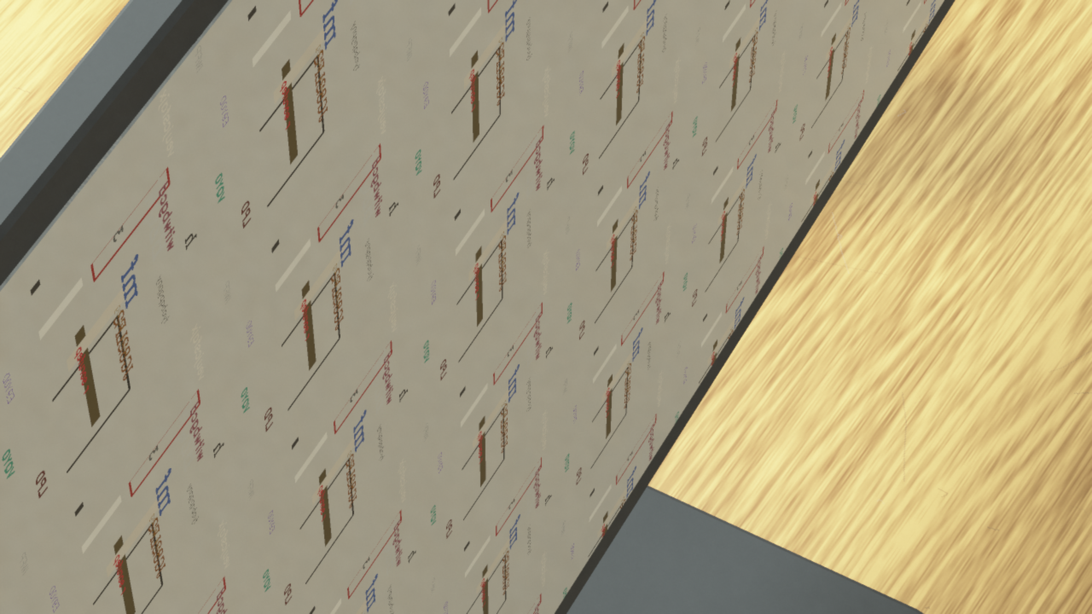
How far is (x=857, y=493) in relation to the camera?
961 mm

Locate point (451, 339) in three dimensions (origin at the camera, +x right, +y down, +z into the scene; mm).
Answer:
(-18, 6, 650)

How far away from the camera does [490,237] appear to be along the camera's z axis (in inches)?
25.43

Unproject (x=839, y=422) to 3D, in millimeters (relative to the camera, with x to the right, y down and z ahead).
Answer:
(83, 33, 975)

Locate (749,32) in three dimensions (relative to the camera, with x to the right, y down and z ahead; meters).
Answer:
(0.045, -0.060, 0.753)

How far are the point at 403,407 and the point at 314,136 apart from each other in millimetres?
107

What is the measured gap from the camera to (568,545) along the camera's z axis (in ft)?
2.59

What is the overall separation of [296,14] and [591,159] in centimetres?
17.4

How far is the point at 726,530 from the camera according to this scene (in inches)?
37.09

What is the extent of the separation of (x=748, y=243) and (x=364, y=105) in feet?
0.93

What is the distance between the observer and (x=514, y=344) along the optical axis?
688mm

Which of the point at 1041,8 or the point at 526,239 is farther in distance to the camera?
the point at 1041,8

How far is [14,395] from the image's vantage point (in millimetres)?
481

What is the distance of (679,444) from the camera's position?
0.97 m

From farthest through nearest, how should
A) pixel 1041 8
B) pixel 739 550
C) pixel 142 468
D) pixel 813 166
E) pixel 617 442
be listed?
pixel 1041 8, pixel 739 550, pixel 813 166, pixel 617 442, pixel 142 468

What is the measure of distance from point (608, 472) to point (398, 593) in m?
0.12

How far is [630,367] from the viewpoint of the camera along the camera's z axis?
0.78 m

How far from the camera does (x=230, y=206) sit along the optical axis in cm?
52.5

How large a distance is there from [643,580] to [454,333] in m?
0.29

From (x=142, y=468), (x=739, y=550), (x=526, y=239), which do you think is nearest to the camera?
(x=142, y=468)

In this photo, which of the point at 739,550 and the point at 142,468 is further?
the point at 739,550

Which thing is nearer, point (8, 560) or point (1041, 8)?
point (8, 560)

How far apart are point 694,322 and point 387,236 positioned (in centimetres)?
22.7
